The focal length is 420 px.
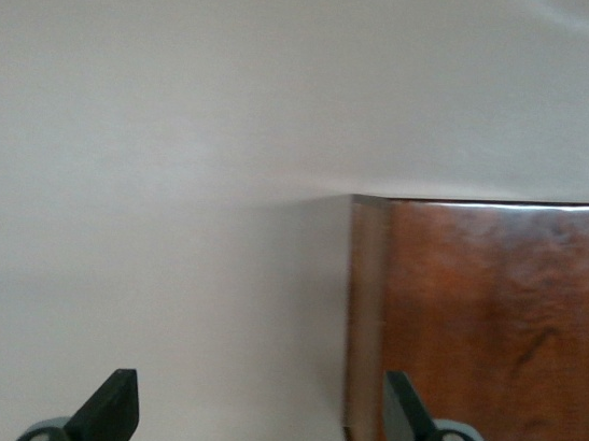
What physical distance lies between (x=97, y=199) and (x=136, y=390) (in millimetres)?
494

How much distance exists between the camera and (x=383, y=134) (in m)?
0.578

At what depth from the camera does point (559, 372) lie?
0.384 meters

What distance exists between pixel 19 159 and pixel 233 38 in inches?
13.54

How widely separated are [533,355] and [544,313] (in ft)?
0.133

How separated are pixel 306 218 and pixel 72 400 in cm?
44.4

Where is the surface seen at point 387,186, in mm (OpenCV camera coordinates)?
(128, -47, 583)

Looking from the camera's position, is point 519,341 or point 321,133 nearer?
point 519,341

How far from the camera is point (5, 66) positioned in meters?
0.569

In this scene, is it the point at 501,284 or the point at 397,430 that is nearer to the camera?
the point at 397,430

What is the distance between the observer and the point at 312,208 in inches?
23.06

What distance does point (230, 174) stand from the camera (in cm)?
58.2

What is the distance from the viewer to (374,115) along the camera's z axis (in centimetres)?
57.6

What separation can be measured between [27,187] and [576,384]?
70.1 cm

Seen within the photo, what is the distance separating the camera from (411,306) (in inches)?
14.93

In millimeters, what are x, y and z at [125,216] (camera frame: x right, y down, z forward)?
(-240, -5, 586)

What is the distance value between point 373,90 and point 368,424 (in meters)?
0.415

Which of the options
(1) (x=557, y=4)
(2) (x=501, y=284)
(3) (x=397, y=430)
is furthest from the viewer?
(1) (x=557, y=4)

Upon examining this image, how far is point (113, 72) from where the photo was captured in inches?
22.46

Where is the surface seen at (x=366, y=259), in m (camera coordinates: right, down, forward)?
(0.080, 0.044, 0.467)

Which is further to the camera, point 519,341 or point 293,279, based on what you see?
point 293,279

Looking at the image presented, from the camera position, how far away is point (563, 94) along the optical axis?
575 mm

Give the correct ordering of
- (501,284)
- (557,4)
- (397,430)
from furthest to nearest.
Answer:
(557,4), (501,284), (397,430)
